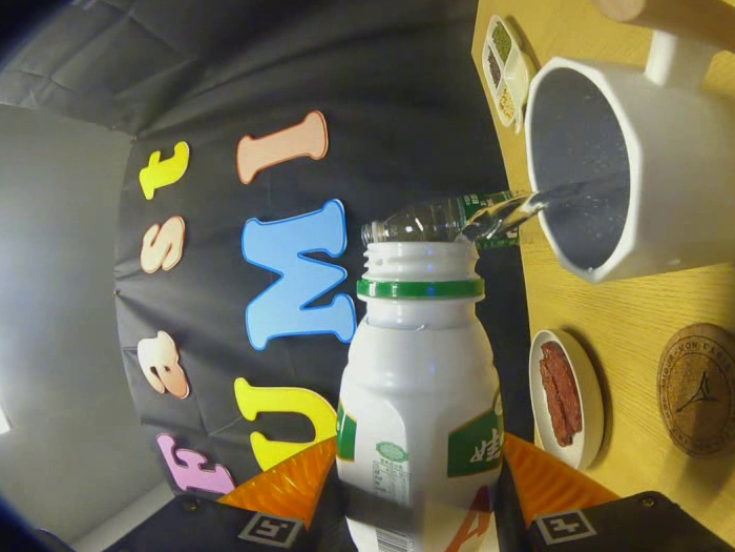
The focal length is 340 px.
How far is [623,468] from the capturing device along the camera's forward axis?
0.199 meters

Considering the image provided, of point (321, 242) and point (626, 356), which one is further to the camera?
point (321, 242)

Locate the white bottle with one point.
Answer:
(418, 409)

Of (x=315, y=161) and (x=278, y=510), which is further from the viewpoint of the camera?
(x=315, y=161)

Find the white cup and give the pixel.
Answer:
(719, 183)

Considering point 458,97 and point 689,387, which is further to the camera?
point 458,97

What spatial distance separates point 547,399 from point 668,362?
0.245 m

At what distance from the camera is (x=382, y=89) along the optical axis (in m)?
0.736

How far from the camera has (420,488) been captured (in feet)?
0.276

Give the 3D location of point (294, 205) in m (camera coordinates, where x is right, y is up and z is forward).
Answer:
(-0.178, 0.192, 0.797)

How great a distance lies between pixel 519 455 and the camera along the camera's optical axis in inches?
3.95

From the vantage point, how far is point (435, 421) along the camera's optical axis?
0.284 feet

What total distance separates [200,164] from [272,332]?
1.950ft

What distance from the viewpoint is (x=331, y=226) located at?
2.529 ft

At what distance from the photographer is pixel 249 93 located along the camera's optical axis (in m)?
0.809

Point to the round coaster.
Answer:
(706, 391)

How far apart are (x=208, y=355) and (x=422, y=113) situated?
2.924 ft

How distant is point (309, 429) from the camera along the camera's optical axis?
0.772 m

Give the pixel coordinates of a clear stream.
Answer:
[571, 193]

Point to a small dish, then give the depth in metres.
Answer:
(567, 399), 0.311 metres

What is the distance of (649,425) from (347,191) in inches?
28.88

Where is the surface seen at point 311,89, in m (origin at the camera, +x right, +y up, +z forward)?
(-0.170, 0.559, 0.778)
